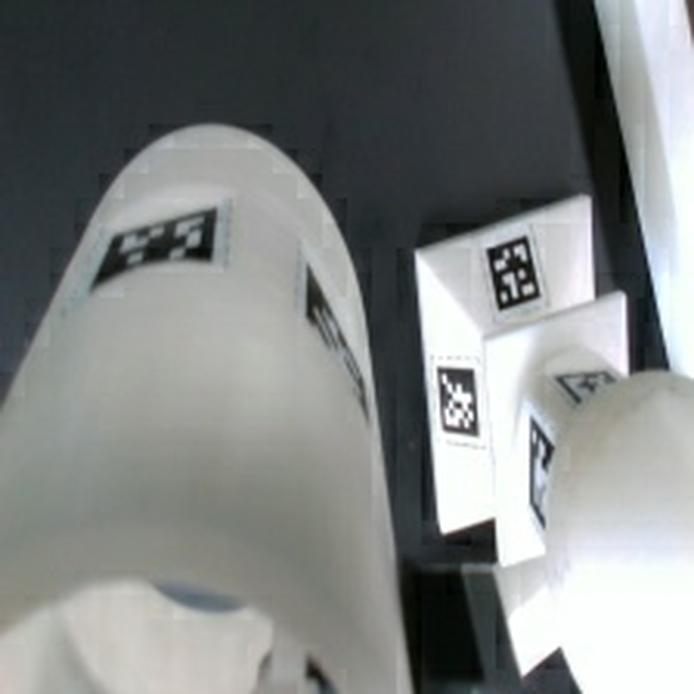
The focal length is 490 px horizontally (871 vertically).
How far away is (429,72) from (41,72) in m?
0.183

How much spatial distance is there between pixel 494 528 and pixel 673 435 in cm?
14.3

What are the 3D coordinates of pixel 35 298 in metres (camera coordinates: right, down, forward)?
(-0.156, -0.012, 0.243)

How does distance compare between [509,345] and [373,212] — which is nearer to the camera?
[509,345]

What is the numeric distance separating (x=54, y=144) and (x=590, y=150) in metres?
0.262

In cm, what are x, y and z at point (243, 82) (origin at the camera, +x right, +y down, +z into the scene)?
(-5.2, -7.0, 23.5)

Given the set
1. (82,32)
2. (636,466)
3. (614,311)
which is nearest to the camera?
(636,466)

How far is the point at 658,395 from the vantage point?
0.138 meters

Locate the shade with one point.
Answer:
[218, 404]

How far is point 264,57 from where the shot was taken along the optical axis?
9.22 inches

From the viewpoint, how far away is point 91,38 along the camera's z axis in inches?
9.03

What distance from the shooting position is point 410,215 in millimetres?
246

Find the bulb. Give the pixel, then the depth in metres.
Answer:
[624,466], 0.133 metres

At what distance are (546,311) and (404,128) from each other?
84 mm

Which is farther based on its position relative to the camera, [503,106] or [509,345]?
[503,106]

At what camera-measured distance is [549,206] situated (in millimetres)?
244

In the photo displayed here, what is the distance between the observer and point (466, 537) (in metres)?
0.269

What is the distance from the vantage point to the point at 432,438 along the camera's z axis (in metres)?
0.257

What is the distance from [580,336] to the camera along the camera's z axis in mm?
196
